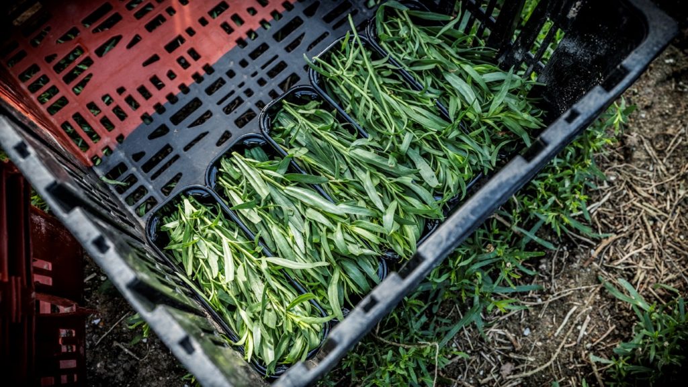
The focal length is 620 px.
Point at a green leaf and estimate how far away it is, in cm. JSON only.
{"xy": [292, 263], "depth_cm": 59.2}
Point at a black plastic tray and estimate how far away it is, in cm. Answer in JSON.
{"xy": [232, 217], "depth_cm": 63.5}
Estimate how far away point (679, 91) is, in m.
0.773
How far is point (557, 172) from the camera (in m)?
0.733
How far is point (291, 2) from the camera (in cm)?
72.9
